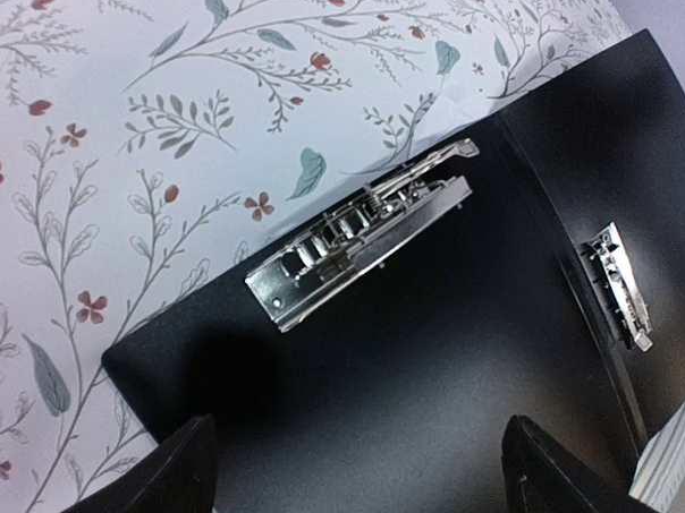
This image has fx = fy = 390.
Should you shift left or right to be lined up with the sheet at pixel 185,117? For alignment with the sheet, the direction of travel is left.
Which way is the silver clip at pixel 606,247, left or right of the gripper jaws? The silver clip at pixel 606,247 is positioned to the gripper's right.
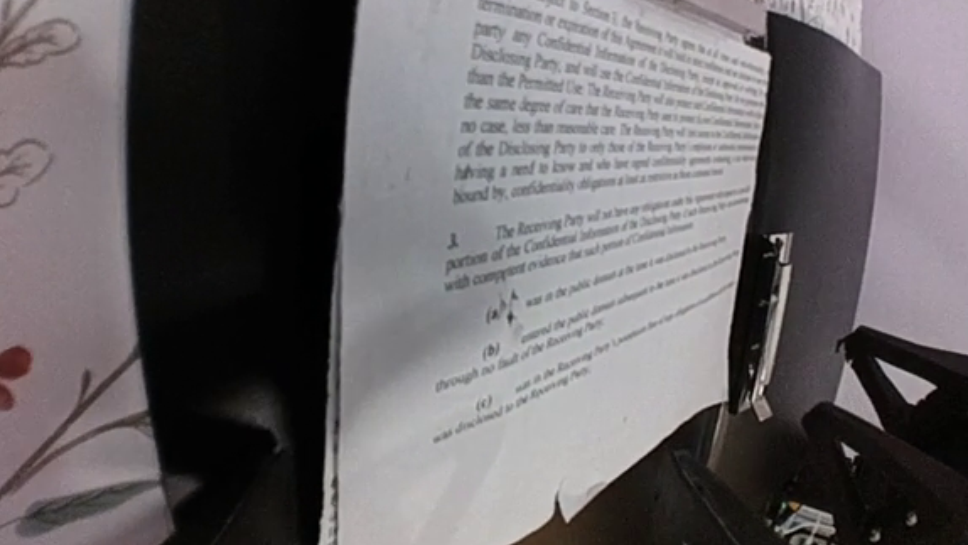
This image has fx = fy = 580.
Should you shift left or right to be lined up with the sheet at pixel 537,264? For alignment with the sheet at pixel 537,264, the direction of travel is right.
